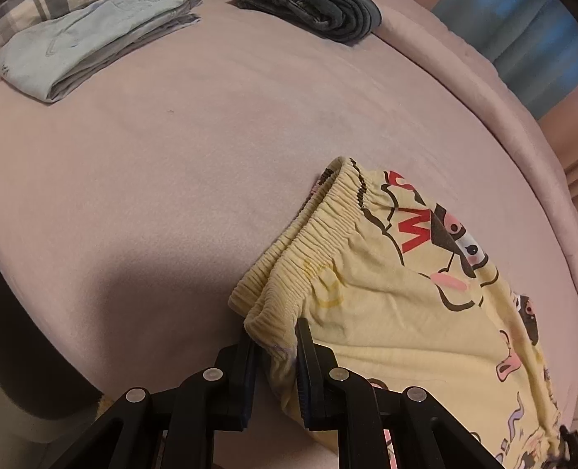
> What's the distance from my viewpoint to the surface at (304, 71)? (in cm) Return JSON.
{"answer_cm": 21.8}
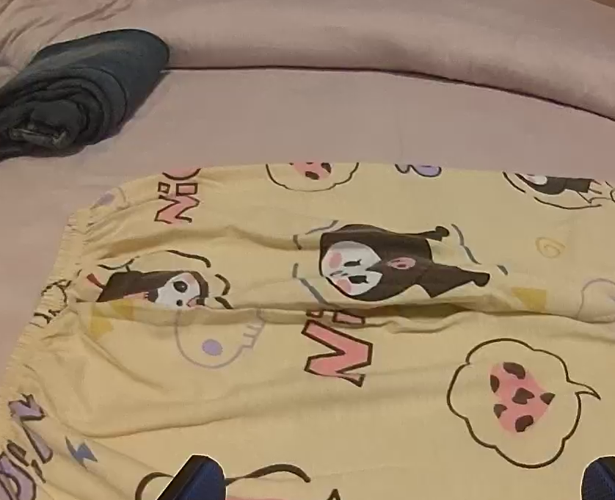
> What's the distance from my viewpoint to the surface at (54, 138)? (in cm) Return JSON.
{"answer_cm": 42.7}
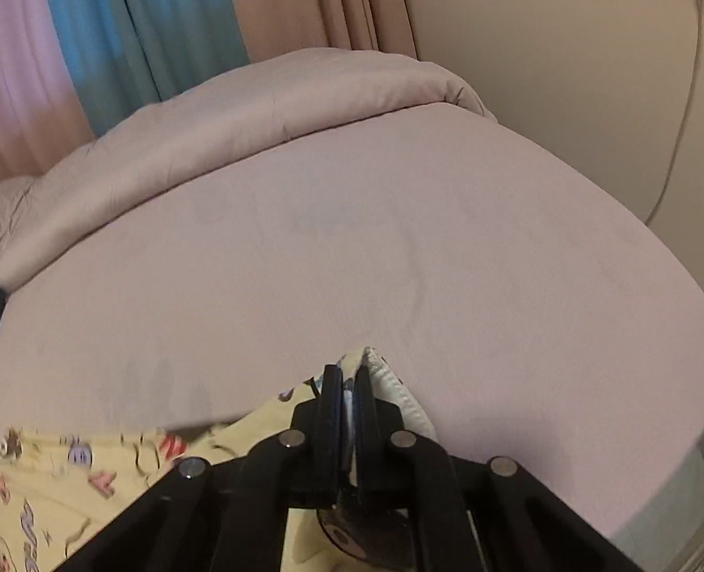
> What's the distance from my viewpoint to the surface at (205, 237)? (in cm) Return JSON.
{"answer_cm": 37.1}
